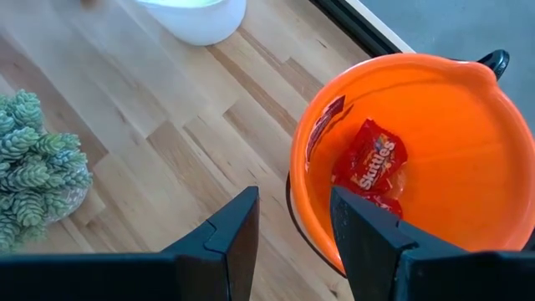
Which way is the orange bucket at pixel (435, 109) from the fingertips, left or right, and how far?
Right: 0.127 meters.

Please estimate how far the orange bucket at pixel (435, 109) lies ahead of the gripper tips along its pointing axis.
0.130 meters.

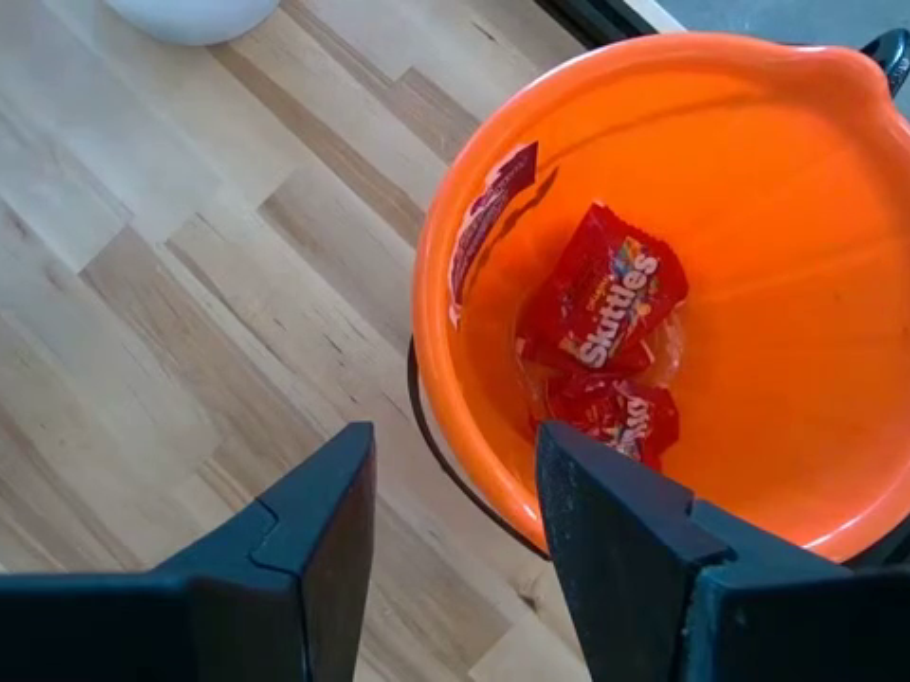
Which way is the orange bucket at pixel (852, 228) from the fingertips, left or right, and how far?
Right: 0.139 meters.

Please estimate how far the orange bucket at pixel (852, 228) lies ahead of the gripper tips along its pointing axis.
0.110 meters.

